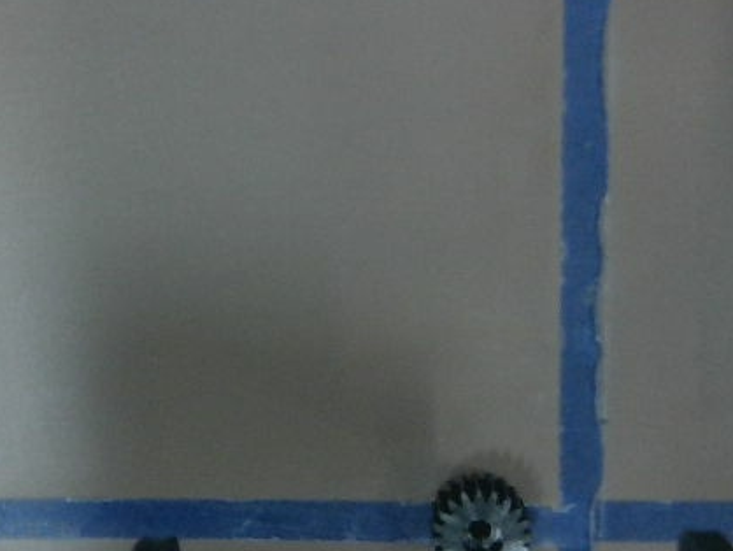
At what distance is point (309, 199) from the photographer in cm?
17.2

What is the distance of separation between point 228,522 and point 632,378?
0.094 meters

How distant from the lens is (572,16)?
16.4 centimetres

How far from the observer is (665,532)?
0.583ft

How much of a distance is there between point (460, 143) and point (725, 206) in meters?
0.056

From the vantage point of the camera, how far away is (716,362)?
6.78 inches

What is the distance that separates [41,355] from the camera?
0.589 feet

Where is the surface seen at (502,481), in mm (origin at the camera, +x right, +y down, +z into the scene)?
(29, 45, 177)

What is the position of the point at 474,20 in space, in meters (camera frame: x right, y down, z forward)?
(0.022, -0.052, 0.165)

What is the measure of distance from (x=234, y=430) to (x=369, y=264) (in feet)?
0.156

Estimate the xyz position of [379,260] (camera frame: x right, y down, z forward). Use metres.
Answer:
(0.003, -0.003, 0.173)

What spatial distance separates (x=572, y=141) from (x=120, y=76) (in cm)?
9.6

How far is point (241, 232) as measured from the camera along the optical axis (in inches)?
6.84

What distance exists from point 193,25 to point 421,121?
5.2 cm

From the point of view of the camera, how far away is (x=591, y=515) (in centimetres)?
17.8

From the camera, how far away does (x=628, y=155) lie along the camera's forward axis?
167 mm

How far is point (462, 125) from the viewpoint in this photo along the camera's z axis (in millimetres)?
168
